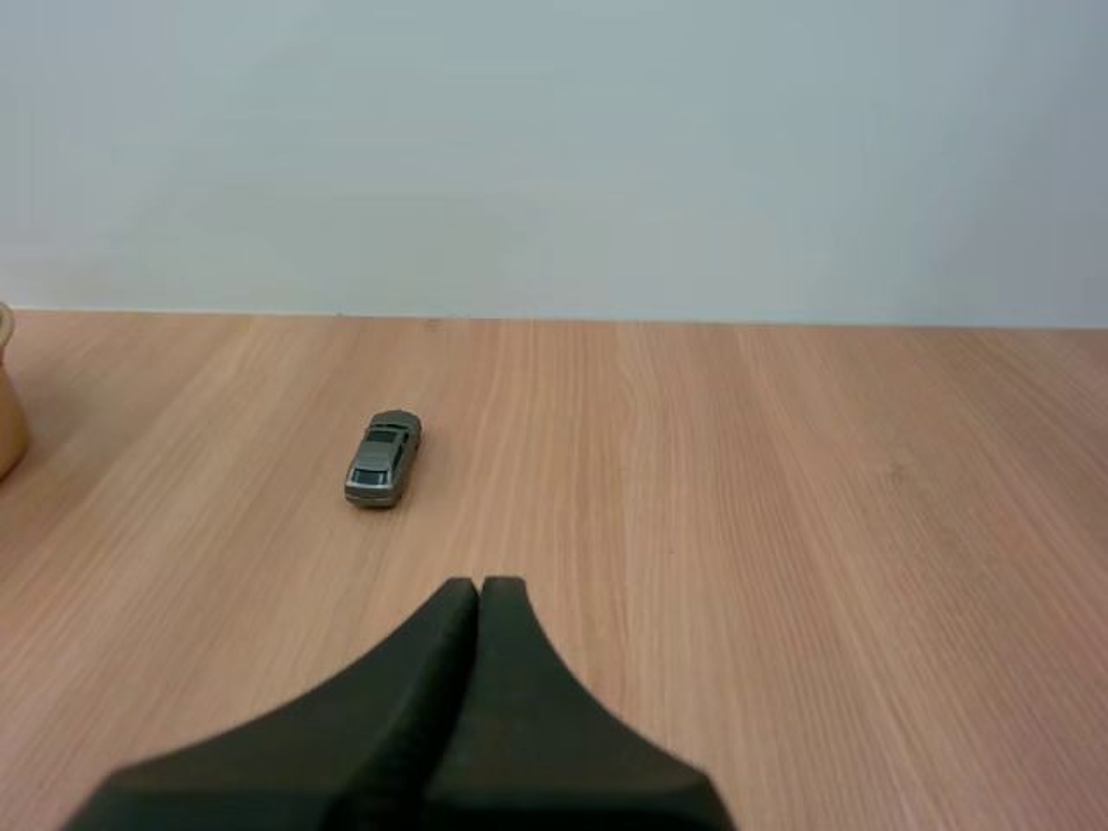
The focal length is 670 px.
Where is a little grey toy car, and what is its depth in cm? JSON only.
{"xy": [378, 471], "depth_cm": 31.5}
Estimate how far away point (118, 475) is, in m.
0.343
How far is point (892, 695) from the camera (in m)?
0.241
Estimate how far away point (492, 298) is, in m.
0.480
